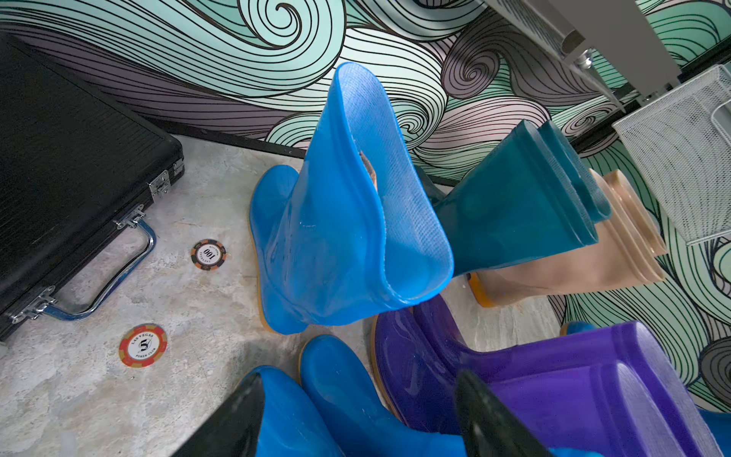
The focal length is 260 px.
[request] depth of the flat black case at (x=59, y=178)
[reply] 25.0 centimeters.
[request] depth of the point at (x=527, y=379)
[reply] 24.6 centimeters.
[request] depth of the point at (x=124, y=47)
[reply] 32.0 centimeters.
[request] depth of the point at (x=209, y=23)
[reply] 31.8 centimeters.
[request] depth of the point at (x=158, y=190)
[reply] 31.5 centimeters.
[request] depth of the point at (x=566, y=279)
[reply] 42.4 centimeters.
